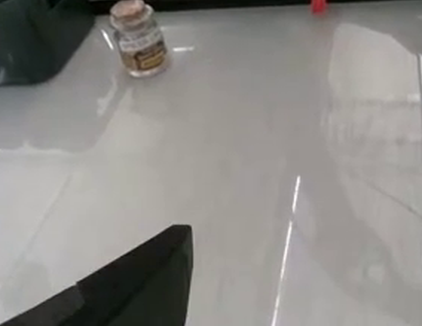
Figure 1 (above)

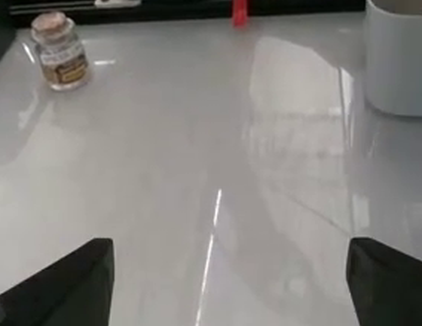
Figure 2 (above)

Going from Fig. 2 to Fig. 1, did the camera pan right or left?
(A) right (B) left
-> B
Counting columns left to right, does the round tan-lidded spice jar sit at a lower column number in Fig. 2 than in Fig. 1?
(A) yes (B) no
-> A
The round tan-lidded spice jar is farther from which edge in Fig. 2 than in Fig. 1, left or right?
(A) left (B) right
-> B
